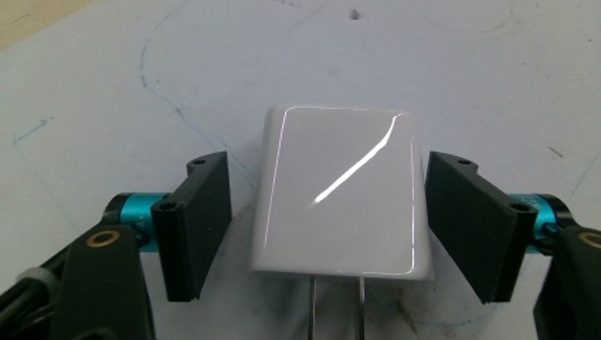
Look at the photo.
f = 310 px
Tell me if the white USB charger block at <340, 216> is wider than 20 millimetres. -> yes
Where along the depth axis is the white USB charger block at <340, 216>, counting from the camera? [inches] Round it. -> 3 inches
